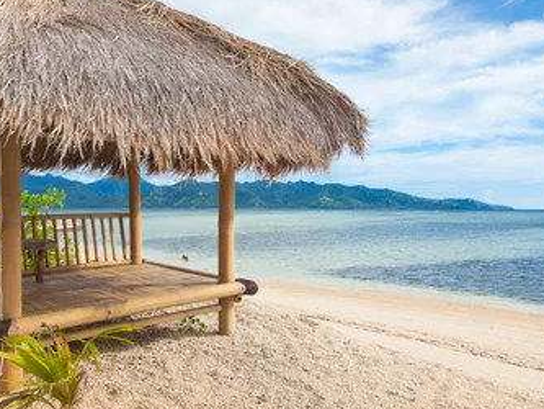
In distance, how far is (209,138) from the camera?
3.79 metres

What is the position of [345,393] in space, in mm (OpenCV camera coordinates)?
(497, 1285, 3579)

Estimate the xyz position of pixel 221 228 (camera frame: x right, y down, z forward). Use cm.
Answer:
(-48, 22, 477)

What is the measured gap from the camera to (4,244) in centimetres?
334

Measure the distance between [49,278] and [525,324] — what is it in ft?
23.8

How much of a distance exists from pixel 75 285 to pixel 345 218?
189 feet

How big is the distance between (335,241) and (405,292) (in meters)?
14.8

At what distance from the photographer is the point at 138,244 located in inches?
239

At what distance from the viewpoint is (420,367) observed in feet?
14.4

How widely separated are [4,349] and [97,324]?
1.49 meters

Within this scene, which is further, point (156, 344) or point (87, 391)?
point (156, 344)

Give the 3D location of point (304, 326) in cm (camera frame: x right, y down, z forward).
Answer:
(33, 124, 530)

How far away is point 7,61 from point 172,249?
18428 millimetres

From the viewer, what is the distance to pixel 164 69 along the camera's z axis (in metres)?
3.81

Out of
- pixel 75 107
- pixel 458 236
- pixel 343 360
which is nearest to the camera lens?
pixel 75 107

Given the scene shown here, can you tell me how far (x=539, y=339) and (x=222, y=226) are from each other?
525 centimetres

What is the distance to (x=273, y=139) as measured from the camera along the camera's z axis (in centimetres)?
421

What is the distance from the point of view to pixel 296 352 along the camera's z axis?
439cm

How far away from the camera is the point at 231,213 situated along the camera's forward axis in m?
4.78

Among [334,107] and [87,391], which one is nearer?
[87,391]

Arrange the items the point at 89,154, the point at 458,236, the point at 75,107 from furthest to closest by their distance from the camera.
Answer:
1. the point at 458,236
2. the point at 89,154
3. the point at 75,107

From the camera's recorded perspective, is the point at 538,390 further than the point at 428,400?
Yes

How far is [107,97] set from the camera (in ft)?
11.1
